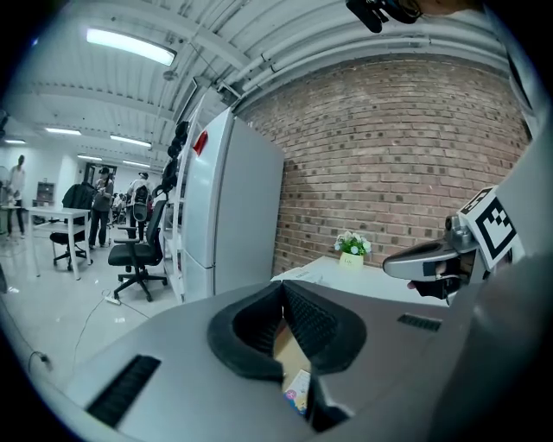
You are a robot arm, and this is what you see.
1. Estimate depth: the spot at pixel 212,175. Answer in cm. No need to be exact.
57 cm.
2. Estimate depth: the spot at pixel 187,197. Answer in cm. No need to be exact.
77 cm.
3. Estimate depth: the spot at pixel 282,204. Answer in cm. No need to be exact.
105 cm.
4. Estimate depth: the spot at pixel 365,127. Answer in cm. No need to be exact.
66 cm.
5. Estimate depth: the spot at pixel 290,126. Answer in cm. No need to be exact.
103 cm.
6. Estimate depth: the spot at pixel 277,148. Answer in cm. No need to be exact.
90 cm.
